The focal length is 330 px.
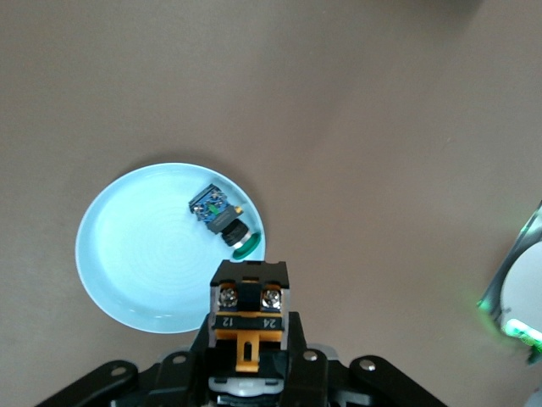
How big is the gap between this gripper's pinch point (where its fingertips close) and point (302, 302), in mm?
261

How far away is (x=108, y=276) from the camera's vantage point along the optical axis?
0.337 meters

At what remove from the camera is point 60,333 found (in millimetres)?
340

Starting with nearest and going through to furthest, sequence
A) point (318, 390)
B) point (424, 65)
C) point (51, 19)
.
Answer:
1. point (318, 390)
2. point (51, 19)
3. point (424, 65)

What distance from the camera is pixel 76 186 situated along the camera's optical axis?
312mm

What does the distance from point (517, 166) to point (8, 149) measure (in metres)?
0.605

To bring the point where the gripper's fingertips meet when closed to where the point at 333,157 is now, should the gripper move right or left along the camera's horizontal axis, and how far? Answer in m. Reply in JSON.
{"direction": "right", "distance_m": 0.079}

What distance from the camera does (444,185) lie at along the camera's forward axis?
0.433m

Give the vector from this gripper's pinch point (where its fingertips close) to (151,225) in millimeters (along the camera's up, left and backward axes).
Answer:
(44, 116, -173)

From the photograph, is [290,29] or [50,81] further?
[290,29]

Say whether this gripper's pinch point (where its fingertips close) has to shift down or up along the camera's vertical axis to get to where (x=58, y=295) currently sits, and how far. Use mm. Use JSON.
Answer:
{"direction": "down", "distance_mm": 28}

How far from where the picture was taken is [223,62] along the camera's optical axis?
1.053ft

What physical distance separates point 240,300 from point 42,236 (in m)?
0.284

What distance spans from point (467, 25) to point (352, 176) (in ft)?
0.737

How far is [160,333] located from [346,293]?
0.234 m

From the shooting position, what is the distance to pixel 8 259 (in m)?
0.310

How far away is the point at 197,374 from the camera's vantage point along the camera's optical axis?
0.113 metres

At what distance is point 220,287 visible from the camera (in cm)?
12.6

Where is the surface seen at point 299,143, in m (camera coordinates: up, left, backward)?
(0.070, -0.028, -0.363)

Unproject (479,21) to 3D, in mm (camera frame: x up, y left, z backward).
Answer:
(221, -246, -389)

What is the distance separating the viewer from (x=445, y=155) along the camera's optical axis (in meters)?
0.422

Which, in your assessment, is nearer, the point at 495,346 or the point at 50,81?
the point at 50,81

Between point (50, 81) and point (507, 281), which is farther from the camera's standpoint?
point (507, 281)

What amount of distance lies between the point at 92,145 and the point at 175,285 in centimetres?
16.6

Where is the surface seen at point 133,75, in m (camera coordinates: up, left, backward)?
(0.122, 0.130, -0.302)

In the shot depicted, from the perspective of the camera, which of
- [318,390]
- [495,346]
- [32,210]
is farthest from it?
[495,346]

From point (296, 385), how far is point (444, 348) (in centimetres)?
51.8
